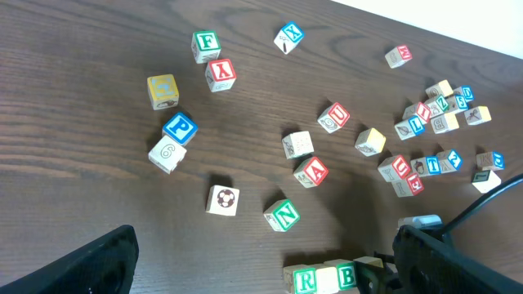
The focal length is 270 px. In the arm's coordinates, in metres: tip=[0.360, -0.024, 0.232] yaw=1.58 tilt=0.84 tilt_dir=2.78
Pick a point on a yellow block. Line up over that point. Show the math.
Yellow block: pixel (162, 86)
Spot straight below the gripper: (185, 235)
Offset right in the picture ≈ -0.045 m
Offset up in the picture ≈ 0.165 m
Picture right, in the arm's axes = (cos(yaw), sin(yaw)) = (cos(1.58), sin(1.58)) = (-0.009, 1.000)
Picture up, in the arm's axes = (-sin(yaw), cos(yaw)) = (-1.000, -0.009)
Move = offset right * picture right + offset up * picture up = -0.045 * (-0.009, 1.000) + 0.165 * (-1.000, -0.009) = (-0.165, -0.046) m
New position = tip + move = (0.360, -0.024) + (-0.165, -0.046) = (0.195, -0.070) m
Length of the move = sqrt((-0.165)^2 + (-0.046)^2) = 0.171 m
Lined up before the move (within 0.02 m)? 0.171 >= 0.02, so no
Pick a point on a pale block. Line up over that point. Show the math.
Pale block: pixel (224, 195)
Spot straight below the gripper: (185, 235)
Offset right in the picture ≈ 0.035 m
Offset up in the picture ≈ 0.044 m
Picture right, in the arm's axes = (cos(yaw), sin(yaw)) = (cos(1.58), sin(1.58)) = (-0.009, 1.000)
Picture up, in the arm's axes = (-sin(yaw), cos(yaw)) = (-1.000, -0.009)
Move = offset right * picture right + offset up * picture up = 0.035 * (-0.009, 1.000) + 0.044 * (-1.000, -0.009) = (-0.044, 0.035) m
New position = tip + move = (0.360, -0.024) + (-0.044, 0.035) = (0.316, 0.011) m
Length of the move = sqrt((-0.044)^2 + 0.035^2) = 0.056 m
Lined up before the move (within 0.02 m)? 0.056 >= 0.02, so no
